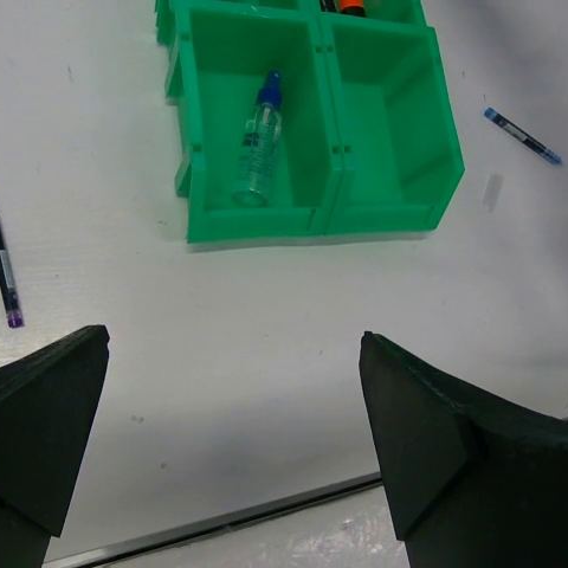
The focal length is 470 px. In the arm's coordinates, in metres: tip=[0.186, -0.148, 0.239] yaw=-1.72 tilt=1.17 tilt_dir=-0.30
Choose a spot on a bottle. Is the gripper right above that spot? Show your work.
Bottle: at (253, 184)
Going straight down, the gripper lands at: (146, 381)
Offset right in the picture: about 0.074 m
Offset up in the picture: about 0.163 m
Picture right, in the arm's axes = (cos(yaw), sin(yaw)) = (cos(-1.72), sin(-1.72)) = (-0.149, -0.989)
Picture up, in the arm's axes = (-sin(yaw), cos(yaw)) = (0.989, -0.149)
Move = offset right * picture right + offset up * picture up = 0.074 * (-0.149, -0.989) + 0.163 * (0.989, -0.149) = (0.150, -0.097) m
Goal = tip + move = (0.186, -0.148) + (0.150, -0.097) = (0.336, -0.245) m
Distance to move = sqrt(0.150^2 + (-0.097)^2) = 0.179 m
Lined up (within 0.02 m)? 0.179 >= 0.02, so no
